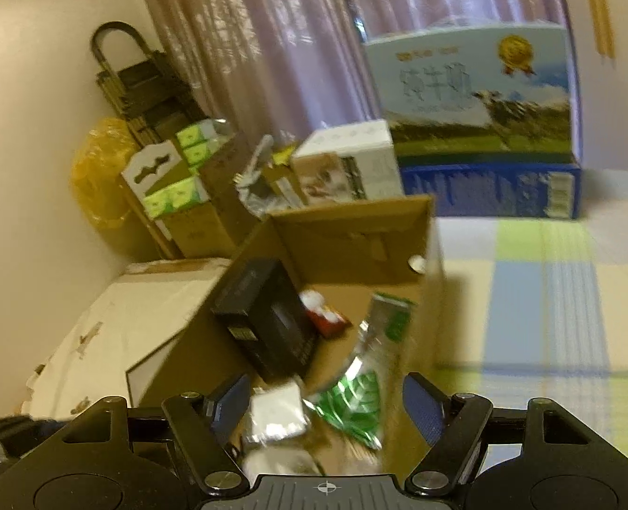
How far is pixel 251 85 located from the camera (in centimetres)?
162.0

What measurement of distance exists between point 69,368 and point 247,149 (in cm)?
113.6

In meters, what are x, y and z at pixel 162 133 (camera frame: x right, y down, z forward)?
(-0.789, -0.648, 1.652)

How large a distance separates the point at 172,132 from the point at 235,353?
168.8 centimetres

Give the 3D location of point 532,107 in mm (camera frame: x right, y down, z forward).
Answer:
(283, -205, 372)

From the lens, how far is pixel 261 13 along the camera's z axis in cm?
134.4

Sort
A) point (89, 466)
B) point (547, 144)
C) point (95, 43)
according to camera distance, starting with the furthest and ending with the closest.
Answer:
point (95, 43)
point (547, 144)
point (89, 466)

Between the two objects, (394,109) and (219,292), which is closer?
(219,292)

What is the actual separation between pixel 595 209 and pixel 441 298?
33.7cm

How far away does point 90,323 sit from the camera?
4.263 feet

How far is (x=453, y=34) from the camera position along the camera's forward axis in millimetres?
361

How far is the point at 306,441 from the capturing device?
0.302m

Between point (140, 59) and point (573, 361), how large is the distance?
2.179 m

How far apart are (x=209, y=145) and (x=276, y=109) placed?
0.467 meters

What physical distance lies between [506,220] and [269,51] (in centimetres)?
143.7

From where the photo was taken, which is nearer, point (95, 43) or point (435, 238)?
point (435, 238)

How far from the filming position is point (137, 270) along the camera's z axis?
1.499 meters

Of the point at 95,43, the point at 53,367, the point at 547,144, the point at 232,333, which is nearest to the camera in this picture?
the point at 232,333

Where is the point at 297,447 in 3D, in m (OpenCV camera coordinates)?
(-0.016, 0.179, 0.295)

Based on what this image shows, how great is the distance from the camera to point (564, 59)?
0.308m

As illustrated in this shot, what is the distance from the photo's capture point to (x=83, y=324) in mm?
1321

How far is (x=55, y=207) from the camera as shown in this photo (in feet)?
4.150

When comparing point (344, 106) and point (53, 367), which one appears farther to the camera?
point (344, 106)
